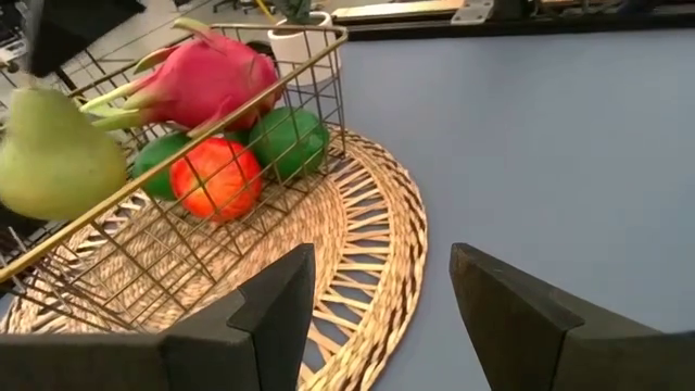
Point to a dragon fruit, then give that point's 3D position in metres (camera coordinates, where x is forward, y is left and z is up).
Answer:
[206, 75], at (0.299, 0.123, 0.106)

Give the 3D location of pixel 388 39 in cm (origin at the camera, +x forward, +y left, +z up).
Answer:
(57.7, -6.2, 26.2)

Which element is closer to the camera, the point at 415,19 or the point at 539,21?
the point at 539,21

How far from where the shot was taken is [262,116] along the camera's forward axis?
13.04 inches

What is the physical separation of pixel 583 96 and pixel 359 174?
0.25 meters

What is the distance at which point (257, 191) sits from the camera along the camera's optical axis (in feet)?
1.04

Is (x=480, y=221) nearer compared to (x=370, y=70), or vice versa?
(x=480, y=221)

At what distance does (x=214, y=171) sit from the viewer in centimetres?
28.7

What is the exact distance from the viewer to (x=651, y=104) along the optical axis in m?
0.33

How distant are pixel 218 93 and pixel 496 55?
36.0cm

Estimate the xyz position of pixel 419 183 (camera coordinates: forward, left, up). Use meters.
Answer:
(0.322, -0.063, 0.015)

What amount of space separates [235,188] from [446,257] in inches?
7.05

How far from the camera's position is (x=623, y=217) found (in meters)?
0.25

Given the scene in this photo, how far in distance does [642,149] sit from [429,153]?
176mm

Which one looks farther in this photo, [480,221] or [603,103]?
[603,103]

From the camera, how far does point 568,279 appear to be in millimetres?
227

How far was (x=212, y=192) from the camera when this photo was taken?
28.8 centimetres

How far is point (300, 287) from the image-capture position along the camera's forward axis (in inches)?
3.36
